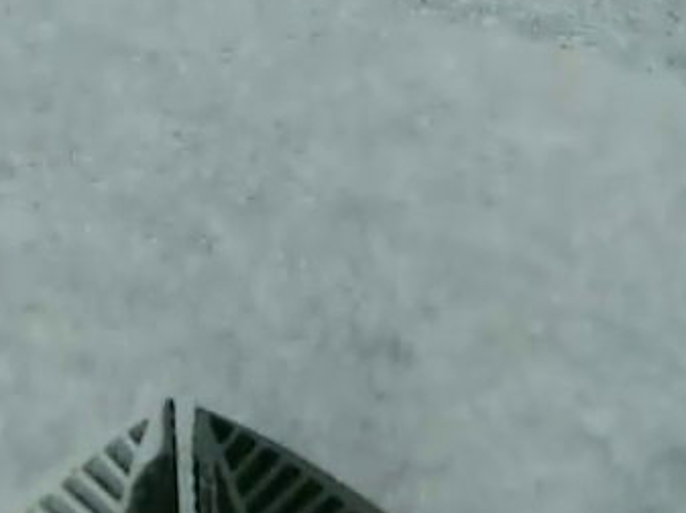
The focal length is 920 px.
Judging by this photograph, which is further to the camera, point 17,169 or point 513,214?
point 513,214

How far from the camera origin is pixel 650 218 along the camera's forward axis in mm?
320

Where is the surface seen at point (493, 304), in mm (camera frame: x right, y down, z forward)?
(43, 14, 271)

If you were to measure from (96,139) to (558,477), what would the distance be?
0.16m

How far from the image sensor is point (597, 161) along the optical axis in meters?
0.33

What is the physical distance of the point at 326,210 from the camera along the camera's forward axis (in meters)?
0.27

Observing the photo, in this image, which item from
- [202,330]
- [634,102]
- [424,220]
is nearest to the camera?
[202,330]

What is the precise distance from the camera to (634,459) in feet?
0.82

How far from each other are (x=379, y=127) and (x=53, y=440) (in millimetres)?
155

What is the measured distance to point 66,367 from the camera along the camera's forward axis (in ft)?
0.70

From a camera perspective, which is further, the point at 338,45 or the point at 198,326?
the point at 338,45

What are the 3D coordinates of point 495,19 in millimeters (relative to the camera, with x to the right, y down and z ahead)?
(59, -93, 371)

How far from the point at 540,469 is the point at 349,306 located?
6.4 cm

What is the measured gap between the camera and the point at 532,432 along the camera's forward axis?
9.67 inches

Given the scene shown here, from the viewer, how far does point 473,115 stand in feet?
1.07

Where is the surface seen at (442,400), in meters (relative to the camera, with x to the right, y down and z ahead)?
(0.026, 0.038, 0.243)

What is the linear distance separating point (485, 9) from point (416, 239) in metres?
0.14

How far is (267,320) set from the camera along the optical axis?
0.788 feet

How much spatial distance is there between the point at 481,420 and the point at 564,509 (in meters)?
0.03

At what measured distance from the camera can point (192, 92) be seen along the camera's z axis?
0.29 metres

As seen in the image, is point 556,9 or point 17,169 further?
point 556,9

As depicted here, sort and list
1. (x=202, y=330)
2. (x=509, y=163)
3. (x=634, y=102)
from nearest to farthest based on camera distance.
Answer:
1. (x=202, y=330)
2. (x=509, y=163)
3. (x=634, y=102)

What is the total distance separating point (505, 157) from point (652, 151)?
0.209ft
